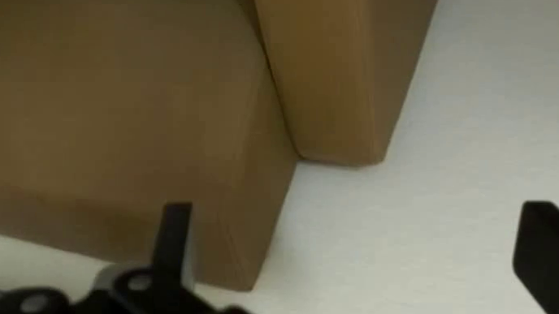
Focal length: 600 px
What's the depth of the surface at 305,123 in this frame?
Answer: 63.2 centimeters
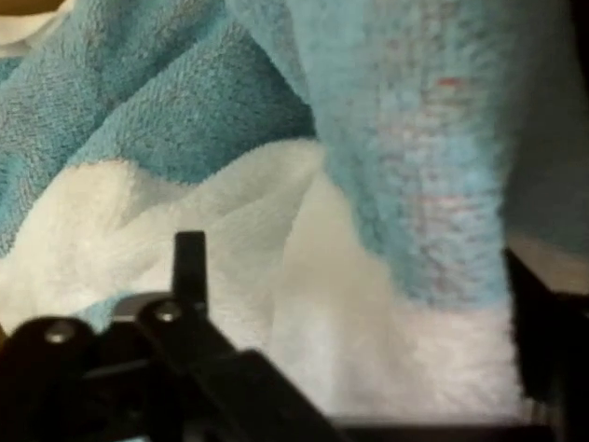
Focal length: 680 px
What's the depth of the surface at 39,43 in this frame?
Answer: 23.4 centimeters
